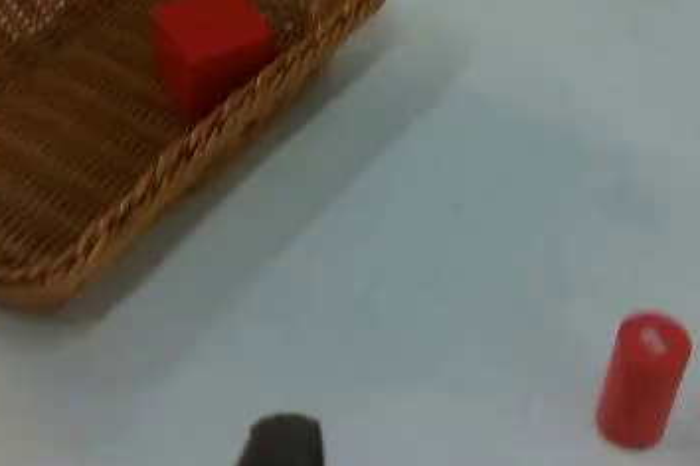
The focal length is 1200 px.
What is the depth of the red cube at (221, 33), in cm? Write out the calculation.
Actual size ≈ 6.4 cm
Edge pixels: (159, 75), (256, 10)
Apparent size = √((256 - 159)² + (75 - 10)²) = 117 px
Distance from the camera = focal length × actual size / apparent size = 1200 × 6.4 / 117 = 65.6 cm
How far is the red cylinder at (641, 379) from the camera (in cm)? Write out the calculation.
Actual size ≈ 2.8 cm
Edge pixels: (607, 370), (677, 390)
Apparent size = √((677 - 607)² + (390 - 370)²) = 73 px
Distance from the camera = focal length × actual size / apparent size = 1200 × 2.8 / 73 = 46.0 cm
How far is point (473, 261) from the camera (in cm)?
59.0
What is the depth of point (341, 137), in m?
0.654
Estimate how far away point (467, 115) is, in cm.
66.6
